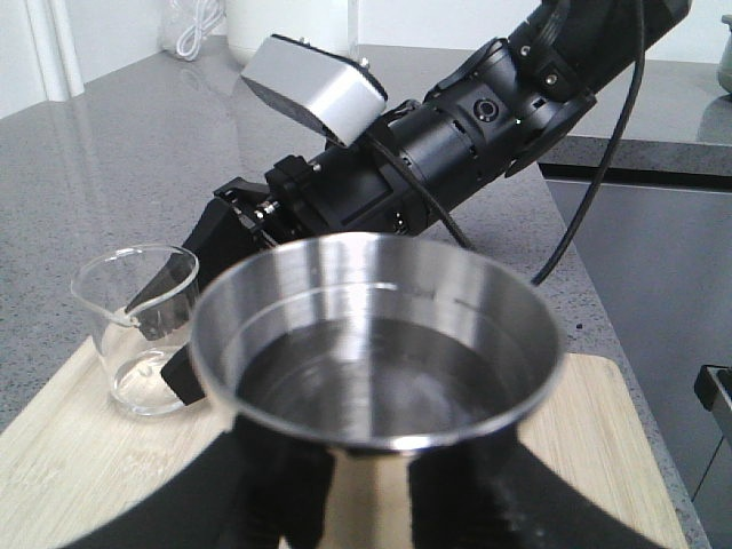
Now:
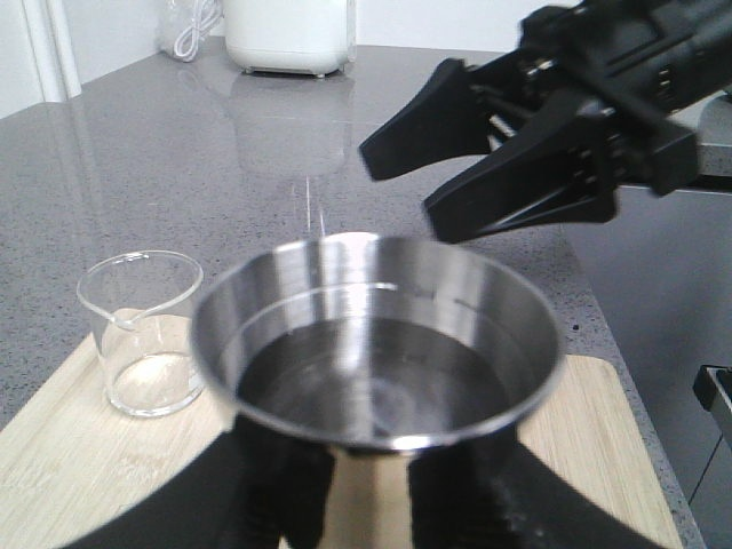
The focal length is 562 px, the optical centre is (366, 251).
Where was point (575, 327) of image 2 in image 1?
[579, 326]
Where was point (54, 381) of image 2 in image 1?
[58, 378]
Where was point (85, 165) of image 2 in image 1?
[88, 163]
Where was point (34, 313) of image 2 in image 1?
[38, 311]
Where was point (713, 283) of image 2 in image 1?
[715, 282]
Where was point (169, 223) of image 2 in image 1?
[172, 222]
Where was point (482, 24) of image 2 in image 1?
[484, 23]
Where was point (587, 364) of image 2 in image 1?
[591, 363]
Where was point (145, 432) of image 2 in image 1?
[150, 430]
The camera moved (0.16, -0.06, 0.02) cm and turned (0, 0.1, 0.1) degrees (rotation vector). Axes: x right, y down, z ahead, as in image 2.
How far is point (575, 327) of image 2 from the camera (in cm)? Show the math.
In image 1: (579, 326)
Lens distortion: small
With the camera's turn undone = (579, 326) rotated by (0, -0.1, -0.1) degrees = (578, 326)
Shift in x = 578 - 575 = 3 px, too small to triangulate
Depth by eye ≈ 35.9 cm
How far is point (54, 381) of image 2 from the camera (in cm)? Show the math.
In image 1: (58, 378)
Lens distortion: small
With the camera's turn undone = (58, 378) rotated by (0, -0.1, -0.1) degrees = (57, 379)
Shift in x = 57 - 54 = 3 px, too small to triangulate
Depth by eye ≈ 27.4 cm
